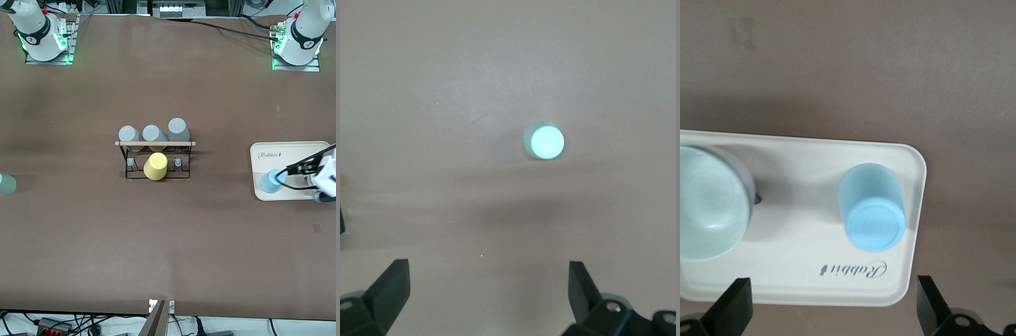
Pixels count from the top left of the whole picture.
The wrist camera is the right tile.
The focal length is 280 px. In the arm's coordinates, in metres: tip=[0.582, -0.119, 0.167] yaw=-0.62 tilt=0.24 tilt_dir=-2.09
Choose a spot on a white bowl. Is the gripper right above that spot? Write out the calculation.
White bowl: at (685, 202)
Where the gripper would land: (839, 192)
Offset right in the image: about -0.174 m
Offset up in the image: about -0.013 m
Image right, in the arm's axes = (cos(yaw), sin(yaw)) = (cos(-0.62), sin(-0.62)) = (0.814, -0.581)
Image up, in the arm's axes = (-sin(yaw), cos(yaw)) = (0.581, 0.814)
Move = offset right * image right + offset up * image up = -0.174 * (0.814, -0.581) + (-0.013) * (0.581, 0.814) = (-0.149, 0.091) m
New position = tip + move = (0.582, -0.119) + (-0.149, 0.091) = (0.433, -0.028) m
Length of the move = sqrt((-0.149)^2 + 0.091^2) = 0.175 m
Lined up (within 0.02 m)? 0.175 >= 0.02, so no
